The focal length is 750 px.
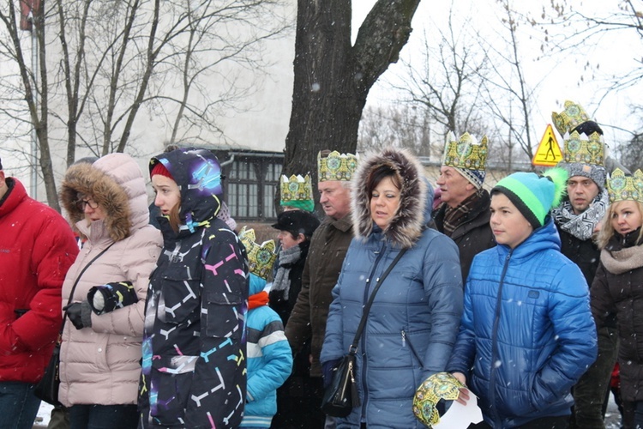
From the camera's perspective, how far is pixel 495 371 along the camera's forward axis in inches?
147

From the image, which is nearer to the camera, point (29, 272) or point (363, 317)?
point (363, 317)

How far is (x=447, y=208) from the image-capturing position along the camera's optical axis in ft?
17.9

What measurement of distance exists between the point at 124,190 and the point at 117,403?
1188 millimetres

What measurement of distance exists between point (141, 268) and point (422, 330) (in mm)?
1558

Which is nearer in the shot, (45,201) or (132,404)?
(132,404)

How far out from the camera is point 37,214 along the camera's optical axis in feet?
15.1

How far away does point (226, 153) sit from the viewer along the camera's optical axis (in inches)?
905

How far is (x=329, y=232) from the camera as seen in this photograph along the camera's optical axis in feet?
17.7

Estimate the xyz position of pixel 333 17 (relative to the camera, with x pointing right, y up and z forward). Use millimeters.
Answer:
(136, 2150, 8211)

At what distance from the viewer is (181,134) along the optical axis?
22.1 meters

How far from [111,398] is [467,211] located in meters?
2.57

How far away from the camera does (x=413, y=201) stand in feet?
13.0

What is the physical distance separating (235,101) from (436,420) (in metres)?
19.8

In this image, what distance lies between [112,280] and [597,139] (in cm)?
407

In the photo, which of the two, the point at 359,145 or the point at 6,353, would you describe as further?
the point at 359,145

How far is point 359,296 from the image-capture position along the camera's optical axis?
12.7 ft

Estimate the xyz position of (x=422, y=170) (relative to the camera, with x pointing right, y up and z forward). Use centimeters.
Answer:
(55, 24, 409)

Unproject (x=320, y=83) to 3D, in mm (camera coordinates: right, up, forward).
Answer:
(-14, 1415, 8133)

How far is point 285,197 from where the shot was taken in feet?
23.0

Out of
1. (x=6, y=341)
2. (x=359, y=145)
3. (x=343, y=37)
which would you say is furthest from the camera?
(x=359, y=145)

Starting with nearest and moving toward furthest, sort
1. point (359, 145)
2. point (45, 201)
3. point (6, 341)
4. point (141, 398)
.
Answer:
1. point (141, 398)
2. point (6, 341)
3. point (45, 201)
4. point (359, 145)

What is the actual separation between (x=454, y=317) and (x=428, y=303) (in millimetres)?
163
